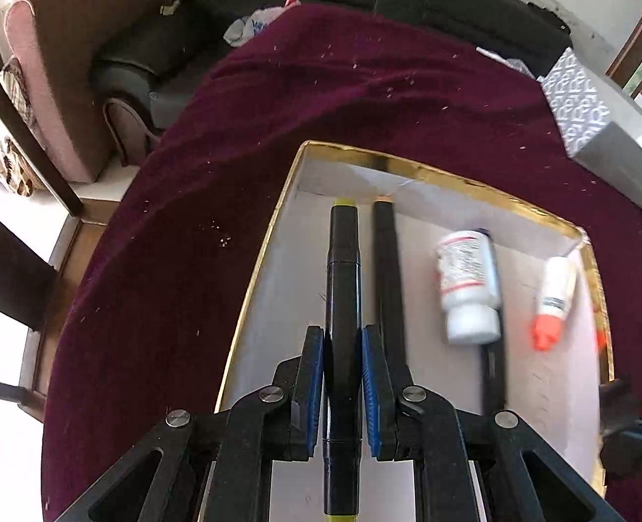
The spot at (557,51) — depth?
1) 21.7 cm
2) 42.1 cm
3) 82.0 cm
3
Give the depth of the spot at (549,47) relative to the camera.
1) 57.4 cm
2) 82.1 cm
2
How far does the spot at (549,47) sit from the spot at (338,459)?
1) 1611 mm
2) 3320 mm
1
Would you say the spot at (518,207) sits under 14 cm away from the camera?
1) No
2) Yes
1
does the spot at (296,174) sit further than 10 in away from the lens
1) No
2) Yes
1
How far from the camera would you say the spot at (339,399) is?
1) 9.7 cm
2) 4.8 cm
1
